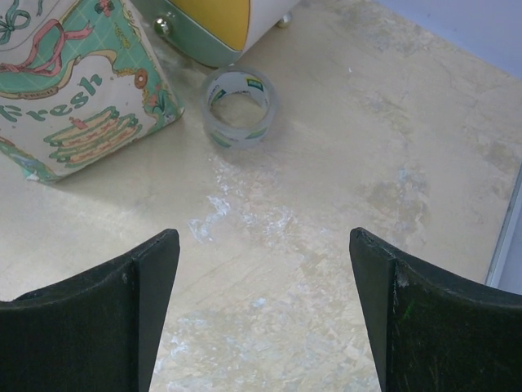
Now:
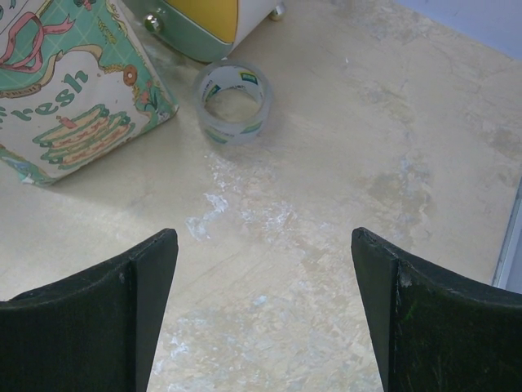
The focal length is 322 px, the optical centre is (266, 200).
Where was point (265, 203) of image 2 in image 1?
[267, 208]
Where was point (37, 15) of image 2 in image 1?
[60, 21]
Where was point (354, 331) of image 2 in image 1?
[349, 335]
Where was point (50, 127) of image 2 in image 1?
[62, 128]
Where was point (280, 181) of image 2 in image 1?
[282, 186]
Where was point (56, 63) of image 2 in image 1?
[74, 67]
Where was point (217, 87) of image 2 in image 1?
[223, 92]
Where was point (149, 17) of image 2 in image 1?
[159, 21]
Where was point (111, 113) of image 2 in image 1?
[121, 115]
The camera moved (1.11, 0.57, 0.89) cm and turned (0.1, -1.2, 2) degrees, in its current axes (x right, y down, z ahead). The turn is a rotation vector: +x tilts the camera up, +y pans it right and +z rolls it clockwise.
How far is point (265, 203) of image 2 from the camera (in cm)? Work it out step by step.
Match in image 1: (267, 208)
Lens distortion: small
Corrected for the turn = (267, 208) rotated by (-0.1, 1.2, -2) degrees = (274, 208)
Disparity in x = 274 - 265 = 9 px, too small to triangulate
Depth by eye: about 39.6 cm
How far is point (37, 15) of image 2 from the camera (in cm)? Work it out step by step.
Match in image 1: (60, 21)
Lens distortion: small
Corrected for the turn = (60, 21) rotated by (-0.1, 1.2, -2) degrees = (64, 31)
Disparity in x = 64 - 37 = 27 px
Pixels from centre = 64 - 266 = -202 px
Depth = (focal length * move right - pixels from centre * move ahead) / disparity = (322 * 1.11 - (-202) * 0.89) / 27 = (357.42 - (-179.78)) / 27 = 537.2 / 27 = 19.9 cm
